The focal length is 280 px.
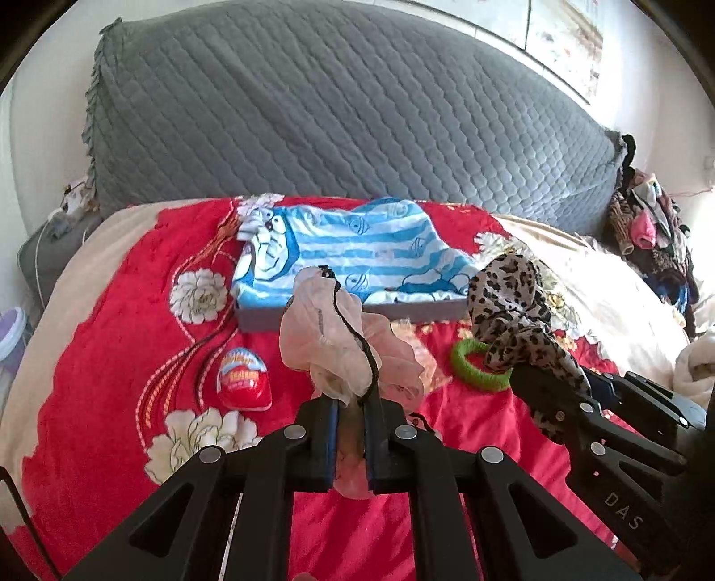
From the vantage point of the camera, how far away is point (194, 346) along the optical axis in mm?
270

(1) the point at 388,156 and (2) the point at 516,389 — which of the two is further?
(1) the point at 388,156

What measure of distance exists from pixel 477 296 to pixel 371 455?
0.336 feet

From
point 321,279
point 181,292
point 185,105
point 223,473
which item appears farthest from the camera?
point 185,105

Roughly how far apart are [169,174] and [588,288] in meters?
1.11

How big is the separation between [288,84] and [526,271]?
2.129ft

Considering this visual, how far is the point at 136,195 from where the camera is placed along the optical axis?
506mm

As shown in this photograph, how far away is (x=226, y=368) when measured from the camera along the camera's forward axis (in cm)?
23.3

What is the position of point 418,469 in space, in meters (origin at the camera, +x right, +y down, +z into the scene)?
(0.017, 0.043, 0.062)

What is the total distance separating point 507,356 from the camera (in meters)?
0.12

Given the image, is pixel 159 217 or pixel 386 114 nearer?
pixel 159 217

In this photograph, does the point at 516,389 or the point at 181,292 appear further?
the point at 181,292

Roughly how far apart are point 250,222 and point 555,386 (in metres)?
0.43

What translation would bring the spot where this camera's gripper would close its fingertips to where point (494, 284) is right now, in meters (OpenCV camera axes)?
(0.079, -0.047, 0.010)

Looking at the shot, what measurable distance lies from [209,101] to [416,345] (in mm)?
675

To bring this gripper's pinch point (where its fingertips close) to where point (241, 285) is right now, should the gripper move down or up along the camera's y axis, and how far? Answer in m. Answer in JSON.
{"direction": "up", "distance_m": 0.056}

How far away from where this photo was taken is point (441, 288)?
377 millimetres

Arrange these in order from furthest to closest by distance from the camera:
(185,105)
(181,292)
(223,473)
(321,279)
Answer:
(185,105) → (181,292) → (321,279) → (223,473)

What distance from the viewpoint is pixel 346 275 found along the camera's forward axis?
1.301 feet

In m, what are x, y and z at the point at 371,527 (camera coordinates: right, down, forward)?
(0.013, 0.176, 0.167)

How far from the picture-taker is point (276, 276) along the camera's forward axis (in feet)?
1.25

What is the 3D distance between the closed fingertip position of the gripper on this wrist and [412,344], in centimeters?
17.3

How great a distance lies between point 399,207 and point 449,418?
360 mm

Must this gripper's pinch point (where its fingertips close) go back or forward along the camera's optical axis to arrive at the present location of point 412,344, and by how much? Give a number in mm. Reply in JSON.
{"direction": "forward", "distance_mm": 161}

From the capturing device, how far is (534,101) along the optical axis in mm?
569

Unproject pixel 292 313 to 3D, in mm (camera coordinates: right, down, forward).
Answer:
(-22, 3, 97)

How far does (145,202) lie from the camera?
1.726ft
